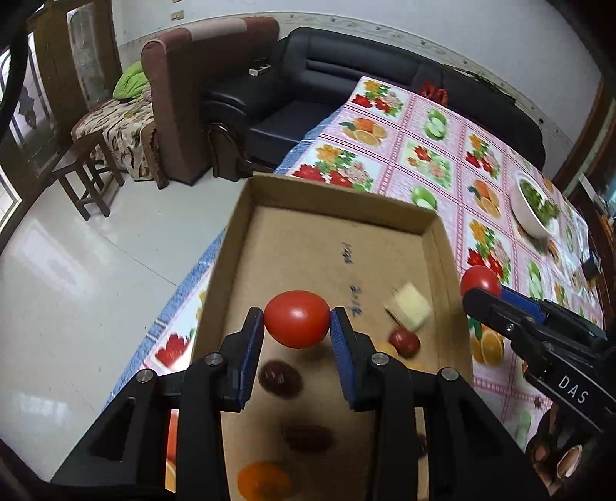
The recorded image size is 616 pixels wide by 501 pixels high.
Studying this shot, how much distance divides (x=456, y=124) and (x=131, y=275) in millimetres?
1408

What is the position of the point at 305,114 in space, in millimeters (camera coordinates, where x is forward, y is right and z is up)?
(1115, 46, 738)

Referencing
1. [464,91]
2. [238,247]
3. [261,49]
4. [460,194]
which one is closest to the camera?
[238,247]

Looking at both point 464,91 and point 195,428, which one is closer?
point 195,428

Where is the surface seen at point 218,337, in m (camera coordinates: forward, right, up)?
(0.165, -0.059, -0.064)

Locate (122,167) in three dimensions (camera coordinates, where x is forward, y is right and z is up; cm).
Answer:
(132.4, -128.9, 62.6)

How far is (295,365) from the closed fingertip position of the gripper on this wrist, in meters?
0.060

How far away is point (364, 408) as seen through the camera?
0.219ft

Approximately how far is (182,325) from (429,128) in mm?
496

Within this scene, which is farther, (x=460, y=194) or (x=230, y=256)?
(x=460, y=194)

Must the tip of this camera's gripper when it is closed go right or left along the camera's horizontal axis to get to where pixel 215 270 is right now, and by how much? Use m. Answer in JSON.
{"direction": "left", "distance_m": 0.057}

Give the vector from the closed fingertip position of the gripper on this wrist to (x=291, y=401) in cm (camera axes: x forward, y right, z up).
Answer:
(1.8, -0.4, -7.4)

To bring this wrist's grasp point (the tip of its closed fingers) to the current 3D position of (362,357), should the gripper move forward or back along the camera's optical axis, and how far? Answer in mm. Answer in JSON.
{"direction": "back", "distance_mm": 47}

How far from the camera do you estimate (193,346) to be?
130 mm

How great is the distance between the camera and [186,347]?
165mm

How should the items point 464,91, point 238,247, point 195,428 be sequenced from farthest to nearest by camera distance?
point 464,91 > point 238,247 > point 195,428

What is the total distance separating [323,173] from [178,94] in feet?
3.390

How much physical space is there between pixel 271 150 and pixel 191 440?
1.153 m

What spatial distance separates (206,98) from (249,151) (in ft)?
1.287

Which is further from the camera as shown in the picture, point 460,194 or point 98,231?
point 98,231

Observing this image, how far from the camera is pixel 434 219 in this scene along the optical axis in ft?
0.744

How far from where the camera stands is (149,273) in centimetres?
102.4

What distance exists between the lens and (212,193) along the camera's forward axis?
1.313 m

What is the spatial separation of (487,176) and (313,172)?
35.9 cm

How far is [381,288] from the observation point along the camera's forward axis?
0.207 meters

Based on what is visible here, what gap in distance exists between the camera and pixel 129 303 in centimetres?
93.1

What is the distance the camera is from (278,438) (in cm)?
13.2
